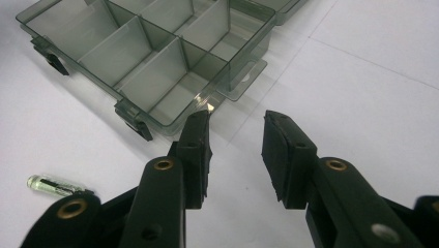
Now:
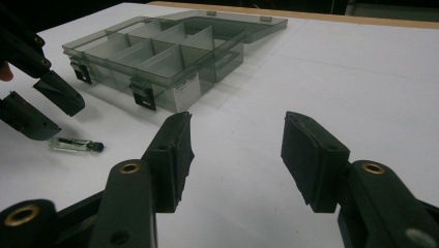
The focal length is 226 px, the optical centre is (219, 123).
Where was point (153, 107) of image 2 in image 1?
[149, 137]
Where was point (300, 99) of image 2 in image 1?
[338, 136]
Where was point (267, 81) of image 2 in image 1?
[297, 93]
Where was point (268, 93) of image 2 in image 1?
[297, 118]
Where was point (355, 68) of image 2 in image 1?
[421, 81]
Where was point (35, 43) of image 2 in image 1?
moved
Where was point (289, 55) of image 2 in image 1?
[332, 41]
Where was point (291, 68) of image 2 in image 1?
[332, 71]
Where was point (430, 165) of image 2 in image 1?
out of view
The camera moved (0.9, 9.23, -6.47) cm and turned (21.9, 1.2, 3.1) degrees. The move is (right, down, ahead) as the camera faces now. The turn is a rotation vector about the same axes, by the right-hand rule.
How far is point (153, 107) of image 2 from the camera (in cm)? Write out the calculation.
In image 1: (149, 137)
Lens distortion: small
With the camera's turn undone = (149, 137) rotated by (-21.9, -1.2, -3.1) degrees = (139, 236)
Shift in y = 236 - 107 = 129 px
Pixels from centre = 236 - 123 = 113 px
Depth = (focal length * move down - pixels from centre * move ahead) / shift = (226 * 9.23 - 113 * (-6.47)) / 129 = (2085.98 - (-731.11)) / 129 = 2817.09 / 129 = 21.8 cm
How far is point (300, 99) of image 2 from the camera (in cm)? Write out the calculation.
In image 1: (338, 136)
Lens distortion: small
With the camera's turn undone = (338, 136) rotated by (-21.9, -1.2, -3.1) degrees = (346, 221)
Shift in y = 221 - 99 = 122 px
Pixels from centre = 221 - 123 = 98 px
Depth = (focal length * move down - pixels from centre * move ahead) / shift = (226 * 9.23 - 98 * (-6.47)) / 122 = (2085.98 - (-634.06)) / 122 = 2720.04 / 122 = 22.3 cm
